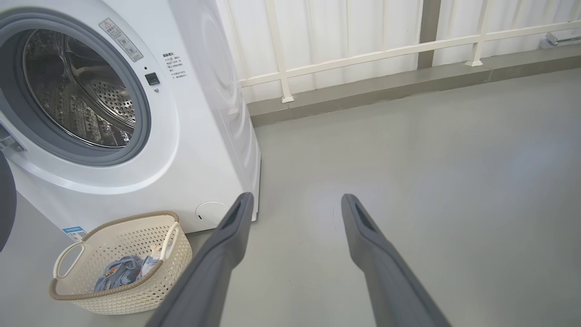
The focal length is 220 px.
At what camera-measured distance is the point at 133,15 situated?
359 mm

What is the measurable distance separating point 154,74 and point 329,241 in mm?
539

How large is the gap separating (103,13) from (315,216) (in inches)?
24.95

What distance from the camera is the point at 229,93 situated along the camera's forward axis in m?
0.62

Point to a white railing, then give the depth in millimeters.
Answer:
(362,59), 1146 millimeters

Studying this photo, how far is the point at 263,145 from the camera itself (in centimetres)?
106.2

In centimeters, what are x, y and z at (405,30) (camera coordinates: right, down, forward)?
(59.0, -66.9, 111.6)

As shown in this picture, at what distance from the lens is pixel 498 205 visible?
55.1 cm

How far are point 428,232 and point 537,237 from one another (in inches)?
8.76

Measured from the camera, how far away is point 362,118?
109.8 centimetres

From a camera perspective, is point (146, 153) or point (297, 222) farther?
point (297, 222)

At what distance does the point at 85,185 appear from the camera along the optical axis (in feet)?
1.83

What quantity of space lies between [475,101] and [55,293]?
1.55m

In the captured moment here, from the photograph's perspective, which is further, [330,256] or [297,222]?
[297,222]

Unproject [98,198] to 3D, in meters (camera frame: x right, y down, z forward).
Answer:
(-0.488, 0.094, 0.568)

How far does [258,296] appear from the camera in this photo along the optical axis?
494 mm

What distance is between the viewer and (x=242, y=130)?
68.8cm

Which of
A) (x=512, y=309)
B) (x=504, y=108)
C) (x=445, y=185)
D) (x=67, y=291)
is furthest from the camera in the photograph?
(x=504, y=108)
